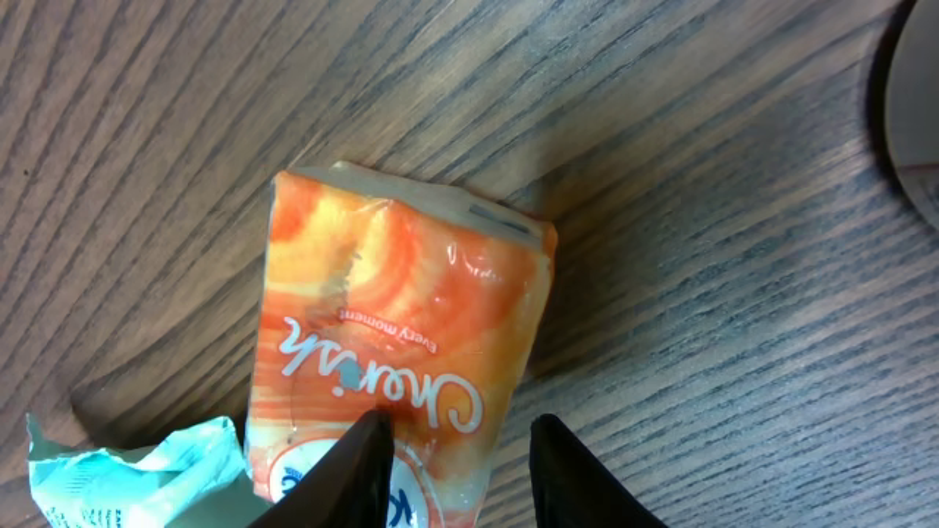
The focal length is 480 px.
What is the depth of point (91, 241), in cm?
13.1
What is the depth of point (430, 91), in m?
0.100
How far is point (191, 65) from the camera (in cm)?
11.1
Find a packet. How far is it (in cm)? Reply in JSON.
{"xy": [408, 272], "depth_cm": 8.0}
